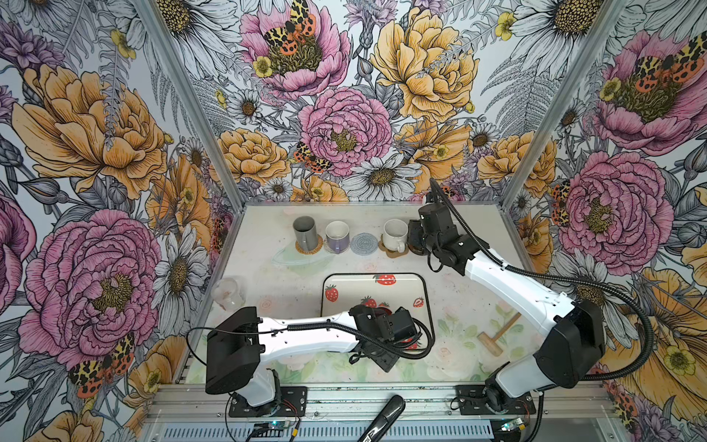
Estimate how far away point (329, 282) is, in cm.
98.6
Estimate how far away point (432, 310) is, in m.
0.92
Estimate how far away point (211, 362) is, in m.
0.45
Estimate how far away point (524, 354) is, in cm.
83.2
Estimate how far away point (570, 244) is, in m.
0.91
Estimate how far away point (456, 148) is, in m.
1.08
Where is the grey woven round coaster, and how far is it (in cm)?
(364, 243), 110.2 cm
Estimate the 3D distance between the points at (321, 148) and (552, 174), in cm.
84.4
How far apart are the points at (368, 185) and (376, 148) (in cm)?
18.7
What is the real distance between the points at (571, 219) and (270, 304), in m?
1.02
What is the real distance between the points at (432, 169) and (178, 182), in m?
0.92
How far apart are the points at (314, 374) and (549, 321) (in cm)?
62.3
